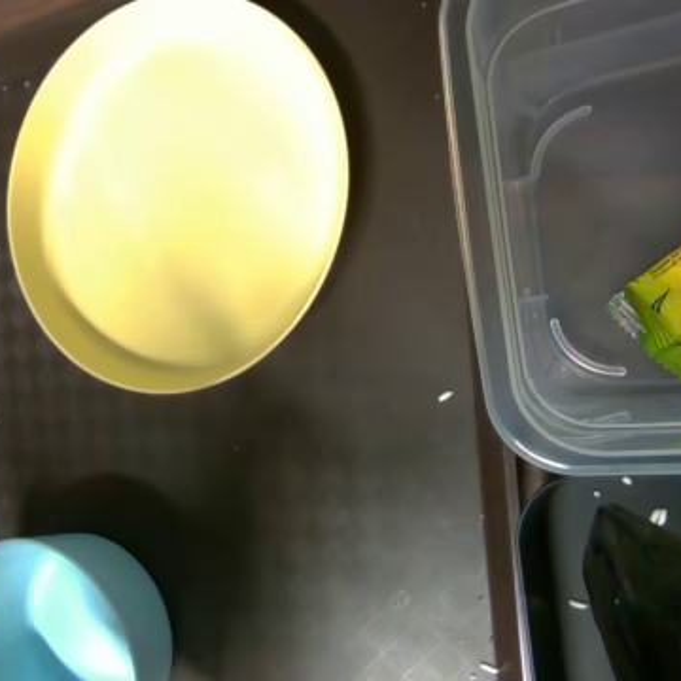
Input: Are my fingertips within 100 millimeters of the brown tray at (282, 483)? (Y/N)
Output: N
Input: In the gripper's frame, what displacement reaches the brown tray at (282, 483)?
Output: right 5 millimeters; down 107 millimeters; forward 158 millimeters
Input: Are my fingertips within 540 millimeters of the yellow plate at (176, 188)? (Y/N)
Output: Y
